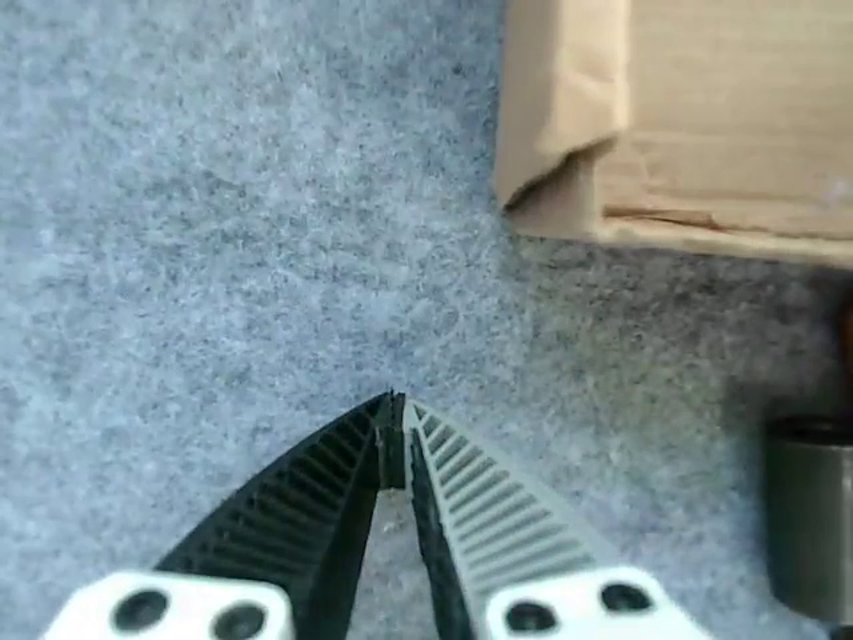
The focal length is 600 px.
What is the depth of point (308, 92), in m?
0.114
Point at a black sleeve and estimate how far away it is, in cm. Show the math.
Position in the image: (809, 520)
Endpoints: (807, 415), (807, 615)
Span in pixels = 615 − 415 = 200 px
Real span ≈ 3.6 cm
Depth = focal length × real span / span in pixels = 600 × 3.6 / 200 = 10.8 cm
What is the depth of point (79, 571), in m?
0.125
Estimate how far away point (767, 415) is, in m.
0.118
